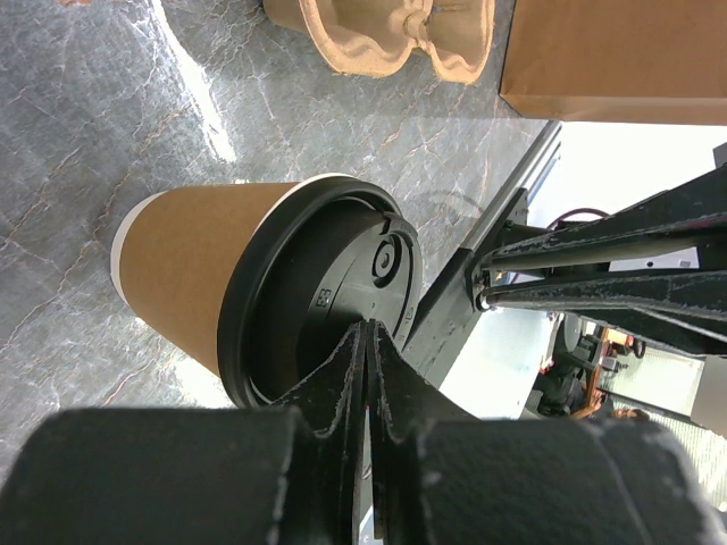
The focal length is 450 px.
depth reading for point (468, 166) (metres) = 0.461
farther-by point (615, 383) vs point (575, 201) (metres) = 3.251
distance camera to point (100, 395) (metres) = 0.188
